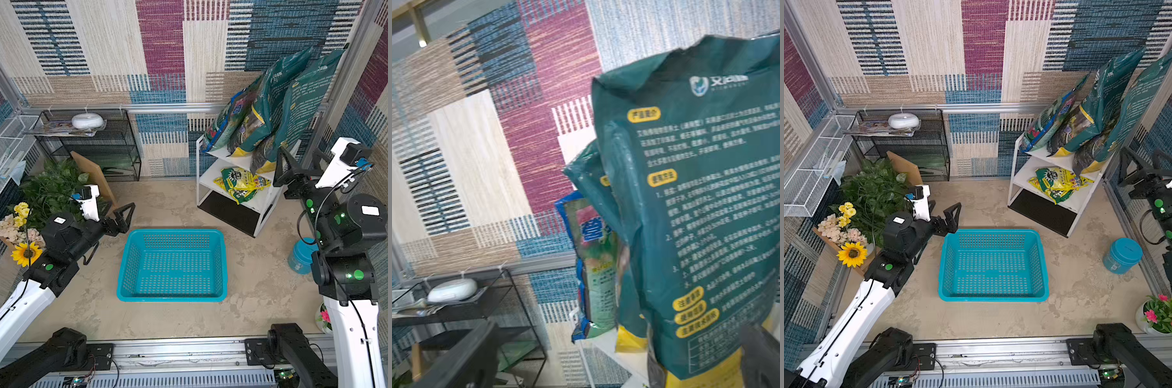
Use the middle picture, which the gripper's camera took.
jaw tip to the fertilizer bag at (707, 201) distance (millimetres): 154
